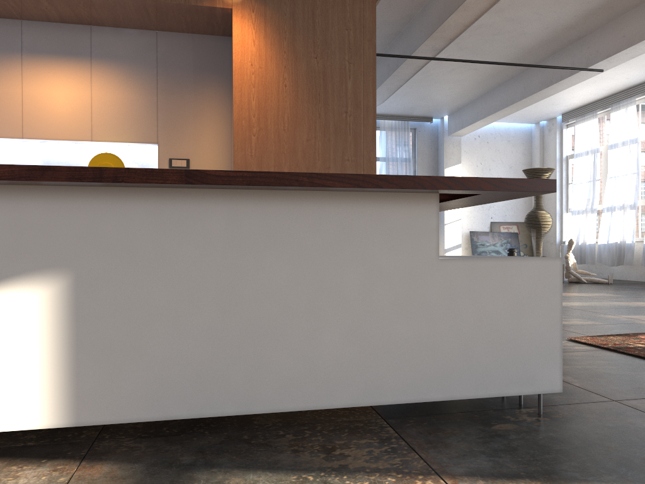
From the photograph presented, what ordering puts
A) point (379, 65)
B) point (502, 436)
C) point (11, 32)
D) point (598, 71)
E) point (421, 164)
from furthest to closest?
point (421, 164), point (379, 65), point (598, 71), point (11, 32), point (502, 436)

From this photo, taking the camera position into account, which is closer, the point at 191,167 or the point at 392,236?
the point at 392,236

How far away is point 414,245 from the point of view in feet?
6.99

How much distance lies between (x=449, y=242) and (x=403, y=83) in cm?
551

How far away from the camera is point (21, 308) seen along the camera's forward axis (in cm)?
183

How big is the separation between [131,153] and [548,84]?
7548mm

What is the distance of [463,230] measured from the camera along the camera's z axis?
14492 millimetres

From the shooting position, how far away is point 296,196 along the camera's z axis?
6.65 ft

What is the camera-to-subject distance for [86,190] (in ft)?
6.12

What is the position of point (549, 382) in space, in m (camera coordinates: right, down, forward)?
(0.83, 0.52, 2.27)

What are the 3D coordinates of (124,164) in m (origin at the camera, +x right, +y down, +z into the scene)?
(-1.66, -0.67, 4.18)

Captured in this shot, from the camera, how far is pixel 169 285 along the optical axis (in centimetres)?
193

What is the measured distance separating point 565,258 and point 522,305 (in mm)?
9600

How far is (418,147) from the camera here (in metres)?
14.2

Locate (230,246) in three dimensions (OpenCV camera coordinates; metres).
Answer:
(-0.41, -0.03, 1.98)

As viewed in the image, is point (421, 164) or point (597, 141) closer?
point (597, 141)

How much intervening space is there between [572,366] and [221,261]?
2293 mm

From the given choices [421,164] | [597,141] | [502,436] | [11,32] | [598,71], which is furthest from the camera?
[421,164]

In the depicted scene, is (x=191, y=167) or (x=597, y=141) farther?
(x=597, y=141)

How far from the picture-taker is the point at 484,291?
2.20m

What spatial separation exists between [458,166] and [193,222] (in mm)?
12719

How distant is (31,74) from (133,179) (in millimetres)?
3183

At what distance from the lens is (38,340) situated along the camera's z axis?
1836mm
